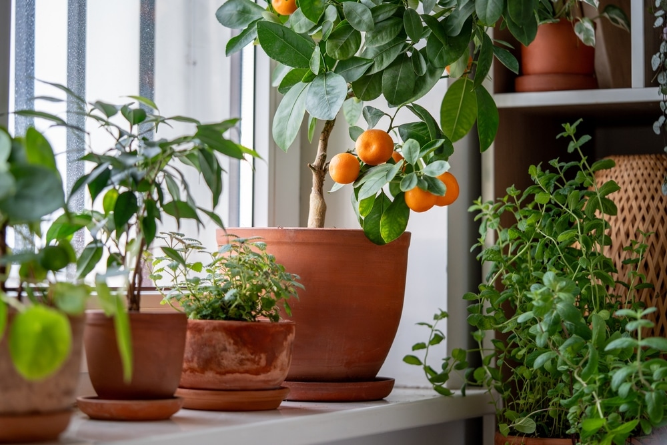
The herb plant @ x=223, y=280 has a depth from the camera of 130 centimeters.
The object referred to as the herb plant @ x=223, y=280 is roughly 15 centimeters long.
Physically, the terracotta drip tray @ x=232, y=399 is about 11 centimeters in length.
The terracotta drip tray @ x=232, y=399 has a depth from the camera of 121 centimeters.
